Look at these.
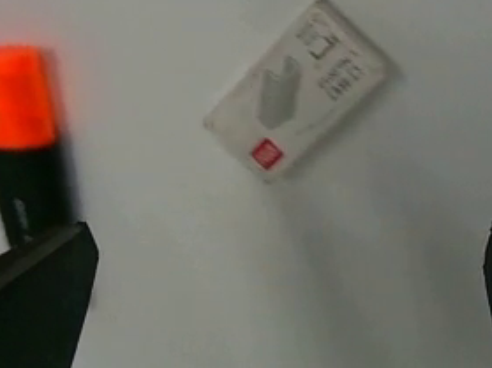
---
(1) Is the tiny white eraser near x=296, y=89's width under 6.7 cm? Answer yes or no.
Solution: Yes
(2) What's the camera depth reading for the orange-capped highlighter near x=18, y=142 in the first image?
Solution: 23.3 cm
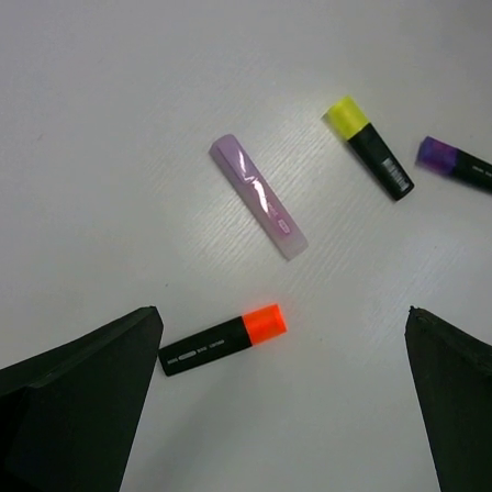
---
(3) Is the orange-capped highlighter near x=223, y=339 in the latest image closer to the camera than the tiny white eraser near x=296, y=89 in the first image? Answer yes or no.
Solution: No
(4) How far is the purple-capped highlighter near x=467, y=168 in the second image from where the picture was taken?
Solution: 40.9 cm
